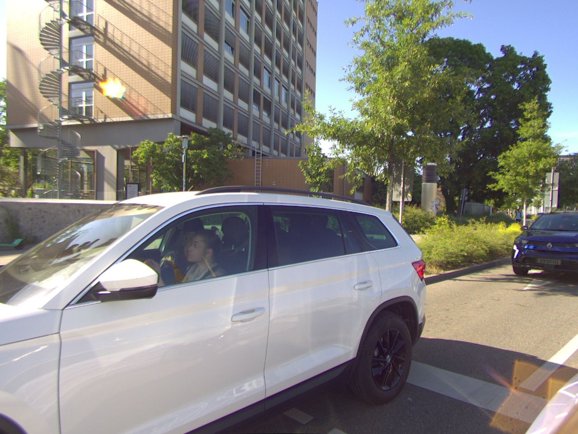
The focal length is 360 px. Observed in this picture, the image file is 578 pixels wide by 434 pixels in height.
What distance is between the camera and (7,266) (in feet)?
8.29

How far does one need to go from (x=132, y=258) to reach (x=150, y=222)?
1436mm

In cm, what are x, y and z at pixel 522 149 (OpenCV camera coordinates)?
(1072, -299, 1663)

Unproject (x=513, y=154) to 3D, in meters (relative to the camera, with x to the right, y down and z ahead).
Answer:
(10.06, -2.67, 16.21)

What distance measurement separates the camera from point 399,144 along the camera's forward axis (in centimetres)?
855

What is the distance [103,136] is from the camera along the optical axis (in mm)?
28962

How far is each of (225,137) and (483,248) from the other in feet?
67.9

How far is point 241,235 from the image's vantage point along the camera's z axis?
7.62 feet

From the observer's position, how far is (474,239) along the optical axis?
11.2 metres

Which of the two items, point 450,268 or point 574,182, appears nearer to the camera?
point 450,268

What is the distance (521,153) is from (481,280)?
1099 centimetres

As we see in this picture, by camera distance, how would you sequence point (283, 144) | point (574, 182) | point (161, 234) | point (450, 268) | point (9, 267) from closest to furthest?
point (161, 234)
point (9, 267)
point (450, 268)
point (574, 182)
point (283, 144)

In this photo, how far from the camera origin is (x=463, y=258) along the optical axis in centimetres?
1013

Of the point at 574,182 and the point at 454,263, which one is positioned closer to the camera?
the point at 454,263

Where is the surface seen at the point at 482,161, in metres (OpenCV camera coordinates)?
(17.76, -4.93, 33.27)

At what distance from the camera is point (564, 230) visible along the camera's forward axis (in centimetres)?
825

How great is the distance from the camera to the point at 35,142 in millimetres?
31406

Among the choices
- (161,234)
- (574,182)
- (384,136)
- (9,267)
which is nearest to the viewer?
(161,234)

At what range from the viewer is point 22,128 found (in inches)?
1246

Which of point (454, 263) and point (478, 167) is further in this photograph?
point (478, 167)

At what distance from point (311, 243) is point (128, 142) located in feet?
94.4

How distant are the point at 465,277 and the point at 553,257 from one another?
74.5 inches

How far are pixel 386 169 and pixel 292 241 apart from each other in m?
5.71
